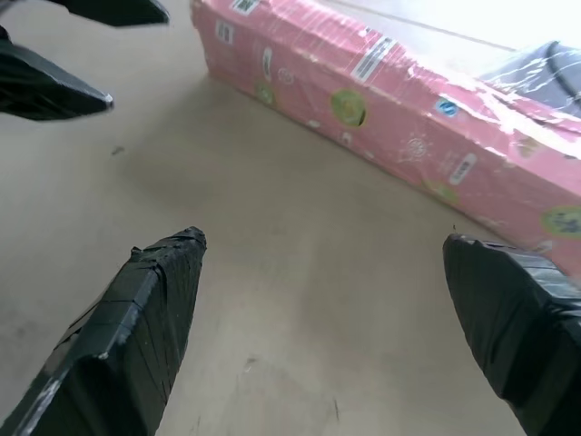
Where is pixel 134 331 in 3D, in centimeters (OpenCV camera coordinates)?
(-2.5, 1.9, 6.0)

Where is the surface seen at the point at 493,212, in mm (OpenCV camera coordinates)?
(113, -3, 194)

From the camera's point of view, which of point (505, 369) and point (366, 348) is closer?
point (505, 369)

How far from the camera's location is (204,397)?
6.81 inches

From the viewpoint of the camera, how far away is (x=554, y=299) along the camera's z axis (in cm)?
6.2

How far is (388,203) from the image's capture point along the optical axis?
220 mm

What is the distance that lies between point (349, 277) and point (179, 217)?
10.6cm

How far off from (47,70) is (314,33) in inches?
5.29

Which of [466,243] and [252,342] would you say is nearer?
[466,243]

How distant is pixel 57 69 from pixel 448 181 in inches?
7.56

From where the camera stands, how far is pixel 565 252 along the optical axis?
0.18 metres

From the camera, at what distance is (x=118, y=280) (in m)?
0.07

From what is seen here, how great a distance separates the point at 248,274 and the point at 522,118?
159 millimetres

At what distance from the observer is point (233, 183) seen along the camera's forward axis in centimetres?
22.7

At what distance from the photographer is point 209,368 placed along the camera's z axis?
0.18 metres

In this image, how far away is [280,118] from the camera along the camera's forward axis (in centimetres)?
25.1

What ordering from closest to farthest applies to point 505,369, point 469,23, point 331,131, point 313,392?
point 505,369 → point 313,392 → point 331,131 → point 469,23

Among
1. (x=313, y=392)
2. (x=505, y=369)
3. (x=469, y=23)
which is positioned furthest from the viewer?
(x=469, y=23)

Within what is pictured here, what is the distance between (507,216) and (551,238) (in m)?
0.02

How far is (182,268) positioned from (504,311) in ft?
0.23

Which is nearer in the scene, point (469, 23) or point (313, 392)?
point (313, 392)

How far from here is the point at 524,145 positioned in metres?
0.17

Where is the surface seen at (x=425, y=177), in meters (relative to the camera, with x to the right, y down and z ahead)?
(0.080, -0.023, 0.204)
